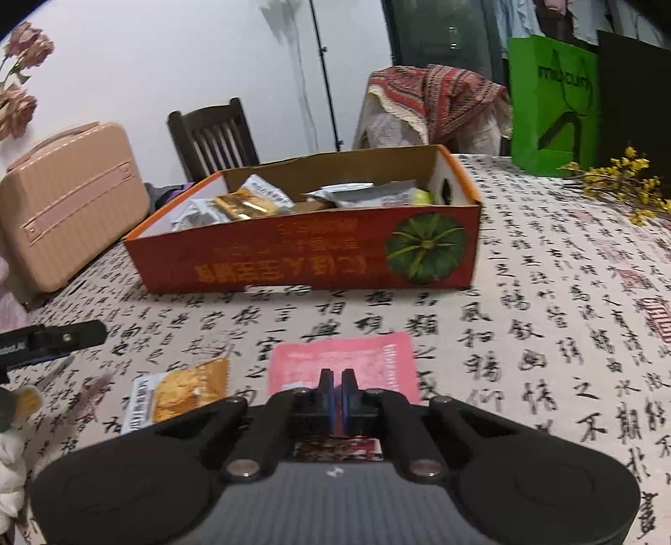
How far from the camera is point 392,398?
0.092 meters

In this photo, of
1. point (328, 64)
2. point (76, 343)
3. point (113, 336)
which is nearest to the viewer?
point (76, 343)

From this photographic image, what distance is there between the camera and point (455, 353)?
0.183 m

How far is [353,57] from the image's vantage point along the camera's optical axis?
135.6cm

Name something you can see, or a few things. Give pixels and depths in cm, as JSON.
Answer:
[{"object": "red cardboard box", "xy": [301, 255], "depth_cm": 23.4}, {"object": "pink snack packet", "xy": [347, 360], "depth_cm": 15.3}, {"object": "yellow chips packet", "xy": [180, 390], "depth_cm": 17.7}, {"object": "wooden chair", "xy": [210, 138], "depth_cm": 89.6}, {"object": "green bag", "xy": [554, 104], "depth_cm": 35.1}]

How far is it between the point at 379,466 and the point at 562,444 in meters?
0.044

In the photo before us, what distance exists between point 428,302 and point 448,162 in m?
0.172

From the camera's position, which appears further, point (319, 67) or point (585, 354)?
point (319, 67)

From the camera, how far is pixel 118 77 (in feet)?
1.683

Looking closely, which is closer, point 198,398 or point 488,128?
point 198,398

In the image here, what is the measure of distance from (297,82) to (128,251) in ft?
6.015

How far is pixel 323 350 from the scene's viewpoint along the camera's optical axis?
160mm

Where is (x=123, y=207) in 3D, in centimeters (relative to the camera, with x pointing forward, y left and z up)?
(47.8, 40.9, 18.4)

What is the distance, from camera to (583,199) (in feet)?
1.136

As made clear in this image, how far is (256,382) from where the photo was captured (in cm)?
18.9

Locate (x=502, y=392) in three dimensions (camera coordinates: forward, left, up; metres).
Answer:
(0.153, -0.093, -0.051)

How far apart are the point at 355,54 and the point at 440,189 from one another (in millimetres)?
1633

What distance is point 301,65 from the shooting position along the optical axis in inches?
54.08
